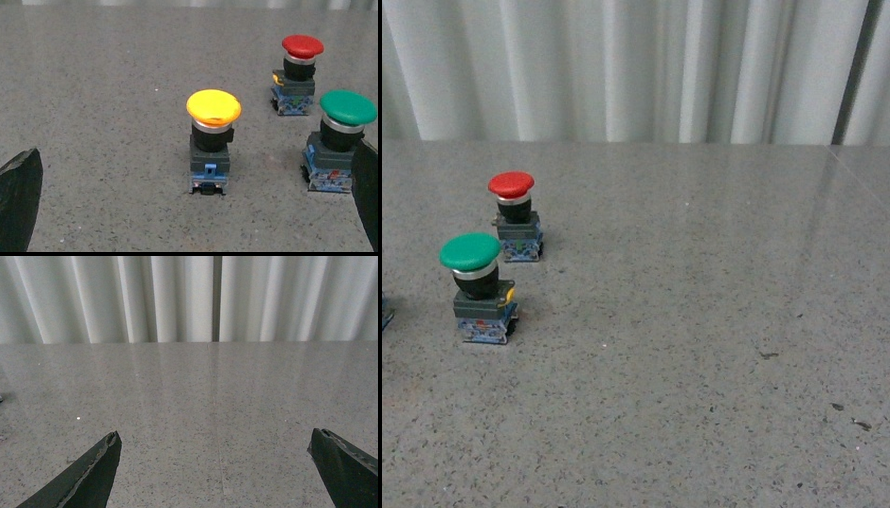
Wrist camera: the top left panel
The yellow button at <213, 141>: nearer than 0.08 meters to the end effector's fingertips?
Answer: No
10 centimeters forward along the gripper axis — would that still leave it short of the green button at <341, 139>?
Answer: Yes
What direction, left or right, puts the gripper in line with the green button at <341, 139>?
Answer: Right
